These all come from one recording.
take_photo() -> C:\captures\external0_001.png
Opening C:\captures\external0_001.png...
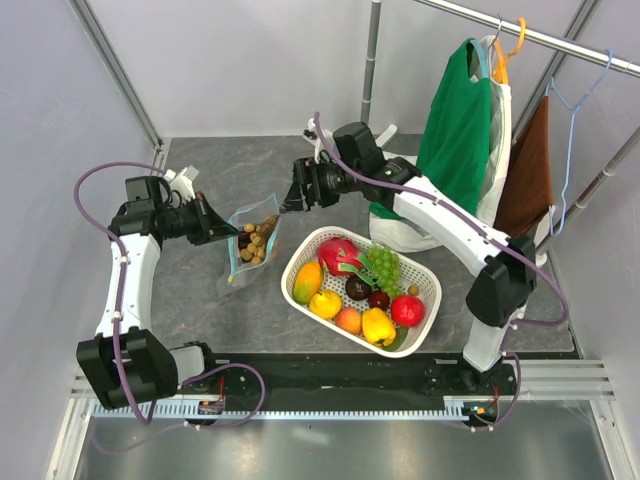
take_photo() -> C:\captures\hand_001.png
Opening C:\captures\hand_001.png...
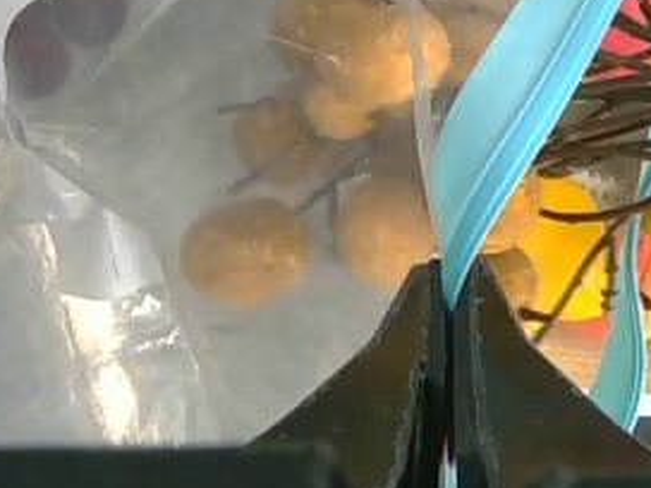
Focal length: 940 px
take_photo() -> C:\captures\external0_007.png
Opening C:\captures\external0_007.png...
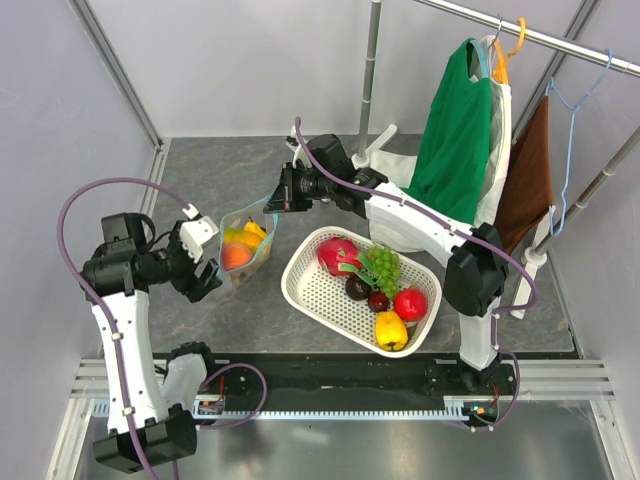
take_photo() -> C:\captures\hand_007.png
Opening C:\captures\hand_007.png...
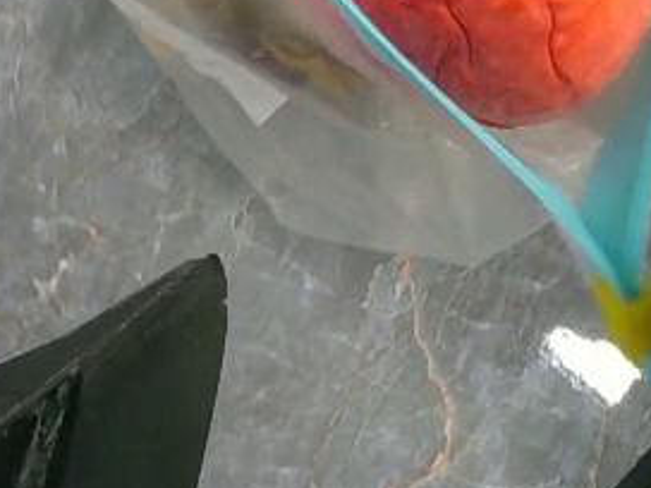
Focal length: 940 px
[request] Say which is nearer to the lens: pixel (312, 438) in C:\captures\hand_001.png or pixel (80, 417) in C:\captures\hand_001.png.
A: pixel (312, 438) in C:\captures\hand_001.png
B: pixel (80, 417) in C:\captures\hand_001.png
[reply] A: pixel (312, 438) in C:\captures\hand_001.png
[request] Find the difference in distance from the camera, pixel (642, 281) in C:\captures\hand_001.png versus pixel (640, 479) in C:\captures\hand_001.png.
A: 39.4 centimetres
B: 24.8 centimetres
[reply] A: 39.4 centimetres
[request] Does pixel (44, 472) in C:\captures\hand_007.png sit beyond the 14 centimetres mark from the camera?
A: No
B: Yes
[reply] A: No
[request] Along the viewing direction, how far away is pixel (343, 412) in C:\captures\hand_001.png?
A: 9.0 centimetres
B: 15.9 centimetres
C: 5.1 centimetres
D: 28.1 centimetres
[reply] A: 9.0 centimetres
